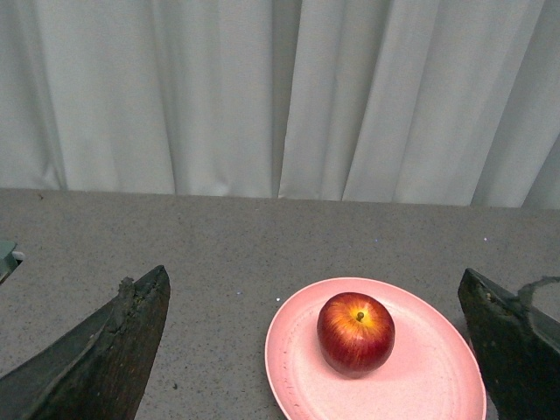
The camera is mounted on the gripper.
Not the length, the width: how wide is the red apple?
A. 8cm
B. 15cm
A.
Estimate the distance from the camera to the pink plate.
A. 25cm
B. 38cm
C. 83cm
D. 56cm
B.
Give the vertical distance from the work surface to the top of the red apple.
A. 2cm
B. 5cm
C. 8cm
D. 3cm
C.
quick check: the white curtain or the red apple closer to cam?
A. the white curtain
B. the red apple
B.
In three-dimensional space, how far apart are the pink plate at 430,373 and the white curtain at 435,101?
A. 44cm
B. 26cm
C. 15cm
A.
